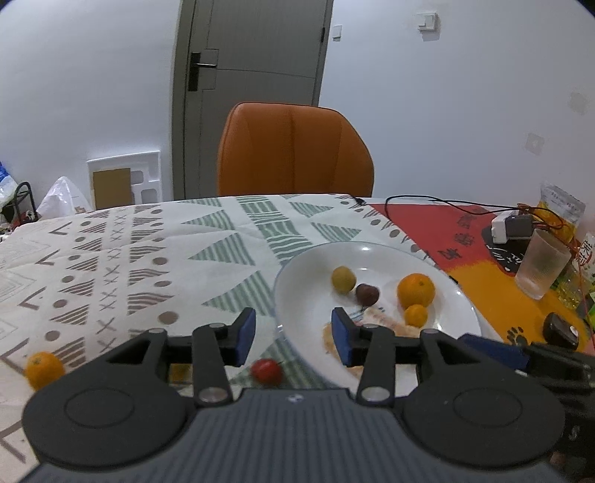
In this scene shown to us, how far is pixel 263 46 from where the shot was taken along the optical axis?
127.5 cm

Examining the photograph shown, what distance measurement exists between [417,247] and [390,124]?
0.918 metres

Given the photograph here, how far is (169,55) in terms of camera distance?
1.111 meters

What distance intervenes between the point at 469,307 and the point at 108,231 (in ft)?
1.547

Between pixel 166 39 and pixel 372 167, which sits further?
pixel 166 39

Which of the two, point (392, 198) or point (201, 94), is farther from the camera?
point (201, 94)

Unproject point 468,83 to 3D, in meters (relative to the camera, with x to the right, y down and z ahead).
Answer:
(0.575, -0.545, 0.661)

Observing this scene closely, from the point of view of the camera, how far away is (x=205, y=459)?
38 millimetres

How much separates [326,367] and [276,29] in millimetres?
1714

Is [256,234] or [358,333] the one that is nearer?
[358,333]

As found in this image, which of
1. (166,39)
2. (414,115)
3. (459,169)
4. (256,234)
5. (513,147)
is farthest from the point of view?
(166,39)

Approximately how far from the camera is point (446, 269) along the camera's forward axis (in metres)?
0.379

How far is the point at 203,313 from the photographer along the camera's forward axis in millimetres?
243

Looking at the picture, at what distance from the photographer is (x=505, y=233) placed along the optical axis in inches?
18.47

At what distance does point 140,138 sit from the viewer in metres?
1.299

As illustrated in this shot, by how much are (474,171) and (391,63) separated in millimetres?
626

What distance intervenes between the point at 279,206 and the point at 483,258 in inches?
15.42

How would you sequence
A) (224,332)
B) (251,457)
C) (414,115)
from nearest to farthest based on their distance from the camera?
(251,457)
(224,332)
(414,115)

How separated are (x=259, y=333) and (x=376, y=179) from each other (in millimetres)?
1131

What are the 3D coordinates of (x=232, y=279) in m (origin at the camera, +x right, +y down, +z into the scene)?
(-0.068, 0.034, 0.293)

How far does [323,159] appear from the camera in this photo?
30.83 inches

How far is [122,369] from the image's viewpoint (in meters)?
0.061

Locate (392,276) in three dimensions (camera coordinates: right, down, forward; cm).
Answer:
(11.3, 3.4, 30.8)
